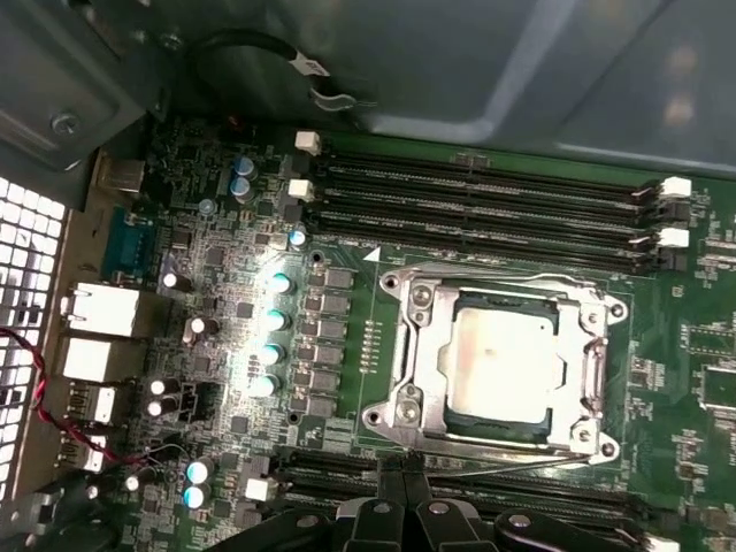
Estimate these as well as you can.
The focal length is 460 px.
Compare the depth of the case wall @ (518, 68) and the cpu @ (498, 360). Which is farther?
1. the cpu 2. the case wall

1

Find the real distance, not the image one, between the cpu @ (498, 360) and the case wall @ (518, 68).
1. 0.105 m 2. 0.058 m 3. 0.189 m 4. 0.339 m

1

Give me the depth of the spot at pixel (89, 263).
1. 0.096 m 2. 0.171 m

2

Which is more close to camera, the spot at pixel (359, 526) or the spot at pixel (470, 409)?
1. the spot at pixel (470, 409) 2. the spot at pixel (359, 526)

2

